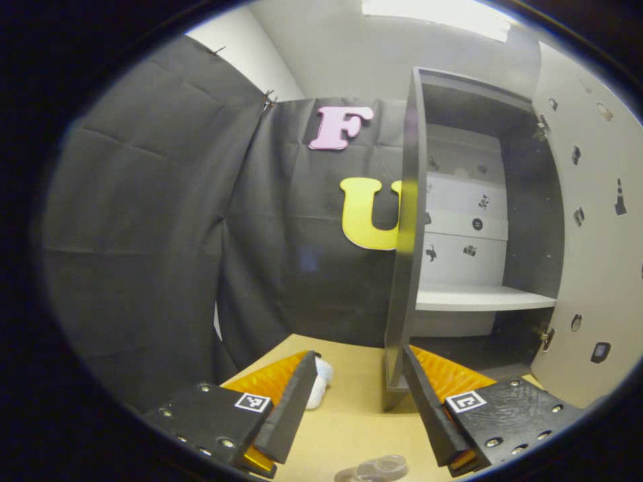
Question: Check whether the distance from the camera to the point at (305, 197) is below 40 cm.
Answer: no

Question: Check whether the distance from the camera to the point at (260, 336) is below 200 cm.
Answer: yes

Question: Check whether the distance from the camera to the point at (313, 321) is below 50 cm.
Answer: no

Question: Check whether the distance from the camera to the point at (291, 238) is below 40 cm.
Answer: no

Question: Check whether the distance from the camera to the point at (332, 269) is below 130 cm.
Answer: yes

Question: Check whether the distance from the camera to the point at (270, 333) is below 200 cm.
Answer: yes

